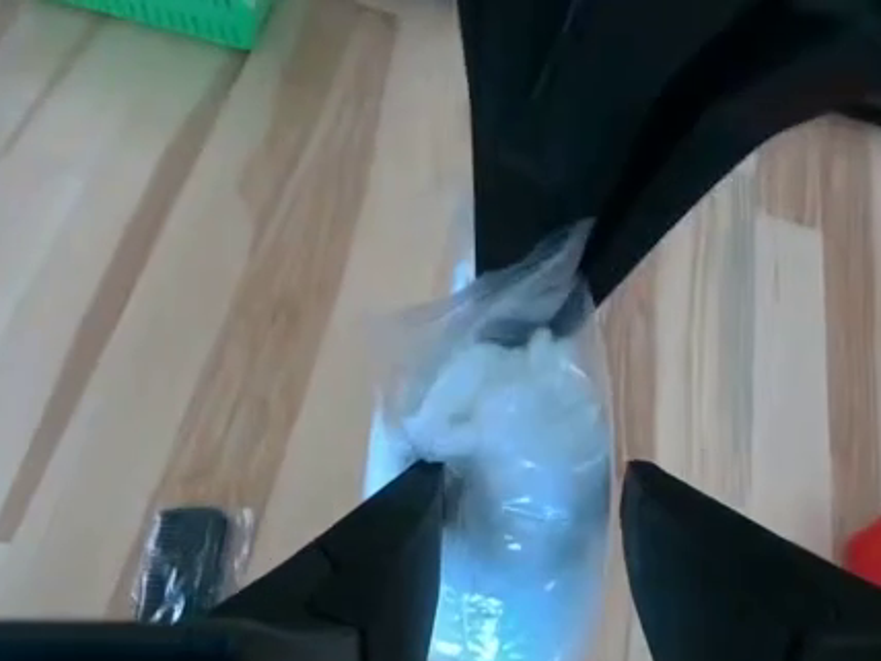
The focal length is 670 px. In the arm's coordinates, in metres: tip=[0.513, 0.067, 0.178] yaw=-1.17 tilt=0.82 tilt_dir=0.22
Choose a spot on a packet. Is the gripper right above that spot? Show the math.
Packet: pixel (511, 441)
Where the gripper would land: (526, 495)
Offset right in the picture ≈ -0.003 m
Offset up in the picture ≈ 0.008 m
Picture right, in the arm's axes = (cos(yaw), sin(yaw)) = (cos(-1.17), sin(-1.17)) = (0.390, -0.921)
Picture up, in the arm's axes = (-sin(yaw), cos(yaw)) = (0.921, 0.390)
Move = offset right × picture right + offset up × picture up = -0.003 × (0.390, -0.921) + 0.008 × (0.921, 0.390) = (0.006, 0.006) m
Goal = tip + move = (0.513, 0.067) + (0.006, 0.006) = (0.519, 0.073) m
Length of the move = √(0.006² + 0.006²) = 0.008 m
Lined up (within 0.02 m)? 0.008 < 0.02, so yes
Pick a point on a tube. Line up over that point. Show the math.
Tube: pixel (186, 550)
Where the gripper would land: (526, 495)
Offset right in the picture ≈ -0.091 m
Offset up in the picture ≈ 0.020 m, after correcting for the viewing angle (in raw pixels, the point is below the landing spot)
Picture right, in the arm's axes = (cos(yaw), sin(yaw)) = (cos(-1.17), sin(-1.17)) = (0.390, -0.921)
Picture up, in the arm's axes = (-sin(yaw), cos(yaw)) = (0.921, 0.390)
Move = offset right × picture right + offset up × picture up = -0.091 × (0.390, -0.921) + 0.020 × (0.921, 0.390) = (-0.017, 0.092) m
Goal = tip + move = (0.513, 0.067) + (-0.017, 0.092) = (0.496, 0.159) m
Length of the move = √((-0.017)² + 0.092²) = 0.094 m
Lined up before the move (within 0.02 m)? 0.094 ≥ 0.02, so no
